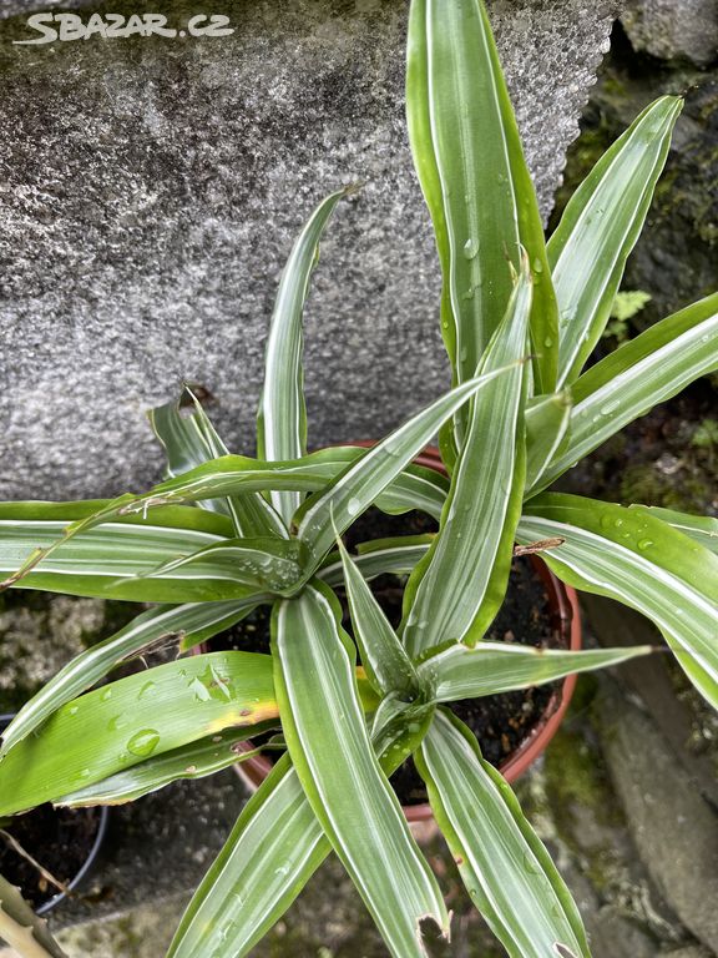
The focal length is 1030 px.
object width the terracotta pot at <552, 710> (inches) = 5
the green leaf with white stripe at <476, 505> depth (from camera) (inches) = 11
